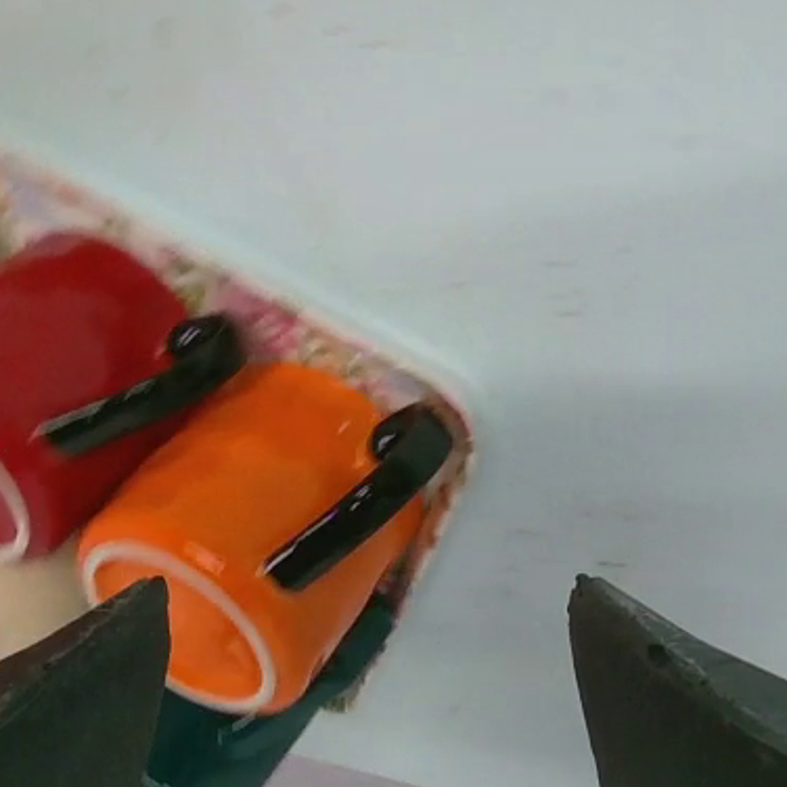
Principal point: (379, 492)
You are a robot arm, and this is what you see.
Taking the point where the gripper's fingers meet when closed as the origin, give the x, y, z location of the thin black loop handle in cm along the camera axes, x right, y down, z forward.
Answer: [-0.8, -1.3, 7.2]
